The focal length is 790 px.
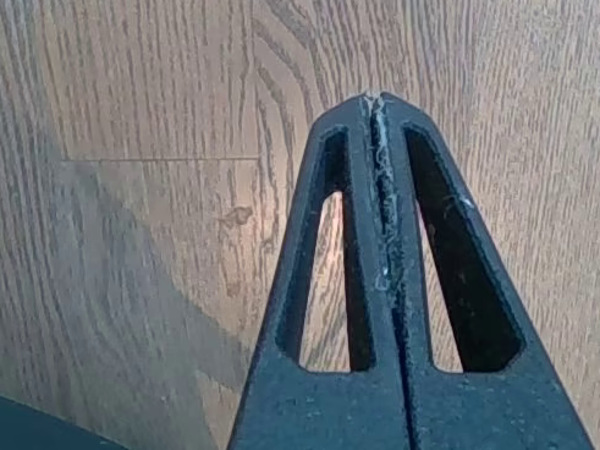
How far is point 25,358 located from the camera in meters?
0.55

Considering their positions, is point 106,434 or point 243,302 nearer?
point 243,302

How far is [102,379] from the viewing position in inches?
21.92

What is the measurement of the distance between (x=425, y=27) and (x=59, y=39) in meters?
0.21

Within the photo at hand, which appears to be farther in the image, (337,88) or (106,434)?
(106,434)

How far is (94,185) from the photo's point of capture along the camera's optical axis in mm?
484

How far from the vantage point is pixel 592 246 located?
0.48 metres

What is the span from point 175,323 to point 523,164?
247 millimetres

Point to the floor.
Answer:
[12,17]

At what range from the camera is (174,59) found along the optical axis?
17.43 inches

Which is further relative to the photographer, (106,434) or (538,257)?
(106,434)

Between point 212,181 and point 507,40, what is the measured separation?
0.629 feet

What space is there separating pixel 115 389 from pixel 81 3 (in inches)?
10.67

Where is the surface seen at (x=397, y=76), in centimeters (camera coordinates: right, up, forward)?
(5.5, 8.5, 44.1)

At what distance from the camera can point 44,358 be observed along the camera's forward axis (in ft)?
1.81

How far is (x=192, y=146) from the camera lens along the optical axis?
0.47 m

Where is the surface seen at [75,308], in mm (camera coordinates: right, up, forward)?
(-149, -54, 530)

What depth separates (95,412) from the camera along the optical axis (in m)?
0.57
